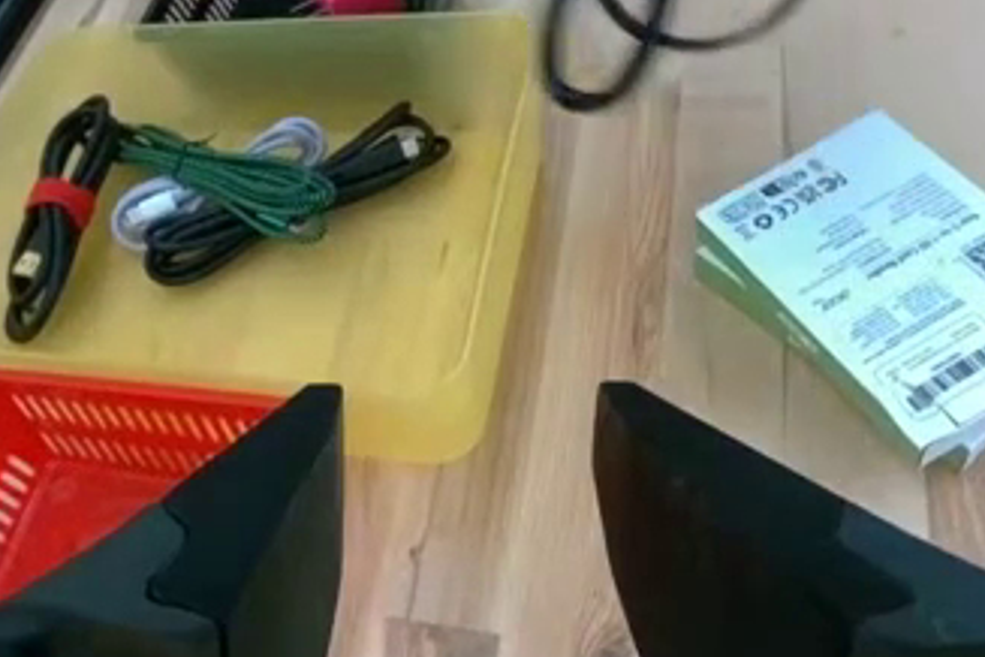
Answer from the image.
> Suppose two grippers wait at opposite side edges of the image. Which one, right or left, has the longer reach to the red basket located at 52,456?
Right.
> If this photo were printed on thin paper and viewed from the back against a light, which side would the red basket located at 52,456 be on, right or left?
Right.
